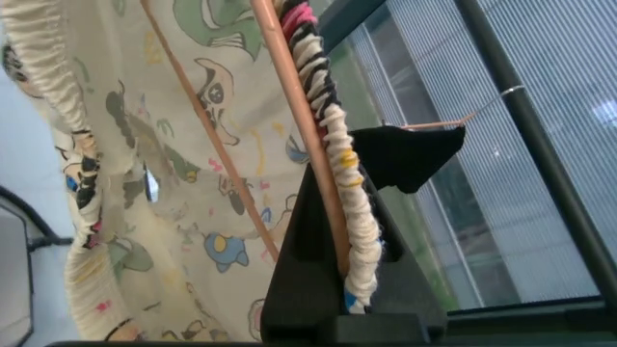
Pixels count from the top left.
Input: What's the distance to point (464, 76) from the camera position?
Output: 109.4 cm
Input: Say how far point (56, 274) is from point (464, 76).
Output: 143.0 cm
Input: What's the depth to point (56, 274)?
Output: 86.7 cm
